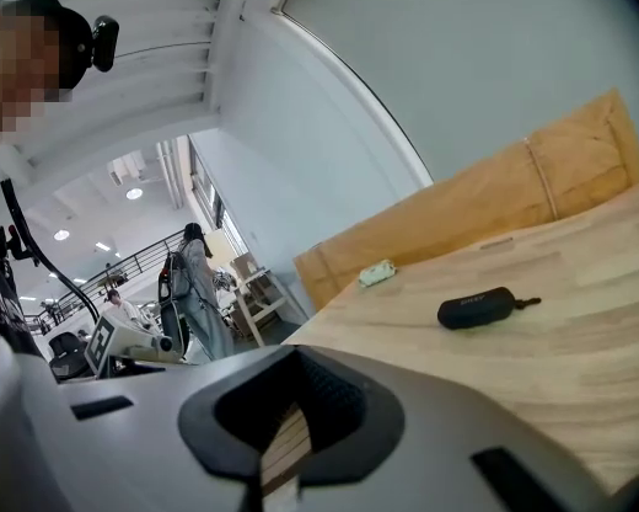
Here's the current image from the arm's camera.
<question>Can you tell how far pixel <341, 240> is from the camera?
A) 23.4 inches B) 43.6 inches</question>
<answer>B)</answer>
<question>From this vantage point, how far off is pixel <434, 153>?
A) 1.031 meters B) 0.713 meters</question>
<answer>B)</answer>
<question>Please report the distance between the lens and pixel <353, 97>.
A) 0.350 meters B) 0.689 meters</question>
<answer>B)</answer>
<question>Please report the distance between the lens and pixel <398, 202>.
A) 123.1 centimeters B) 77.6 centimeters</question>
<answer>B)</answer>
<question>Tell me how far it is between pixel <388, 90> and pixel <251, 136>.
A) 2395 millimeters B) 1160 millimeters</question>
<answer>B)</answer>
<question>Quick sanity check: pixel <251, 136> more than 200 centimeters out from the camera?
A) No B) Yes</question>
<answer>A)</answer>
